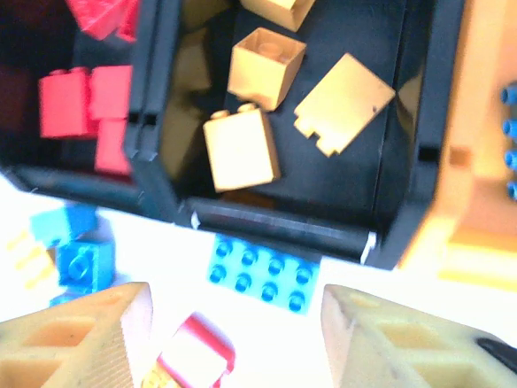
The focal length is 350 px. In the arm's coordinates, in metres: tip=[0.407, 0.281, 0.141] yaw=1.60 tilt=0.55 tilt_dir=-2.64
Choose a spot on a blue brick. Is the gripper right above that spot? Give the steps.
Blue brick: pixel (281, 279)
Spot straight below the gripper: (282, 243)
Error right in the image ≈ -0.003 m
Error up in the image ≈ -0.023 m
Image right, in the arm's axes = (cos(yaw), sin(yaw)) = (cos(1.60), sin(1.60)) = (-0.029, 1.000)
Image up, in the arm's axes = (-sin(yaw), cos(yaw)) = (-1.000, -0.029)
Move = error right × image right + error up × image up = -0.003 × (-0.029, 1.000) + (-0.023) × (-1.000, -0.029) = (0.023, -0.002) m
Goal = tip + move = (0.407, 0.281) + (0.023, -0.002) = (0.430, 0.279) m
Distance to move = √(0.023² + (-0.002)²) = 0.023 m
Lined up (within 0.02 m)? 0.023 ≥ 0.02, so no
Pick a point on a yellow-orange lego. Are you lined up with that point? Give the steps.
Yellow-orange lego: pixel (266, 62)
Spot straight below the gripper: (282, 243)
Error right in the image ≈ -0.009 m
Error up in the image ≈ 0.095 m
Image right, in the arm's axes = (cos(yaw), sin(yaw)) = (cos(1.60), sin(1.60)) = (-0.029, 1.000)
Image up, in the arm's axes = (-sin(yaw), cos(yaw)) = (-1.000, -0.029)
Move = error right × image right + error up × image up = -0.009 × (-0.029, 1.000) + 0.095 × (-1.000, -0.029) = (-0.095, -0.012) m
Goal = tip + move = (0.407, 0.281) + (-0.095, -0.012) = (0.312, 0.269) m
Distance to move = √((-0.095)² + (-0.012)²) = 0.096 m
Lined up (within 0.02 m)? 0.096 ≥ 0.02, so no
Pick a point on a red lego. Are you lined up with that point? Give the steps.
Red lego: pixel (63, 90)
Spot straight below the gripper: (282, 243)
Error right in the image ≈ -0.141 m
Error up in the image ≈ 0.089 m
Image right, in the arm's axes = (cos(yaw), sin(yaw)) = (cos(1.60), sin(1.60)) = (-0.029, 1.000)
Image up, in the arm's axes = (-sin(yaw), cos(yaw)) = (-1.000, -0.029)
Move = error right × image right + error up × image up = -0.141 × (-0.029, 1.000) + 0.089 × (-1.000, -0.029) = (-0.085, -0.144) m
Goal = tip + move = (0.407, 0.281) + (-0.085, -0.144) = (0.322, 0.137) m
Distance to move = √((-0.085)² + (-0.144)²) = 0.167 m
Lined up (within 0.02 m)? 0.167 ≥ 0.02, so no
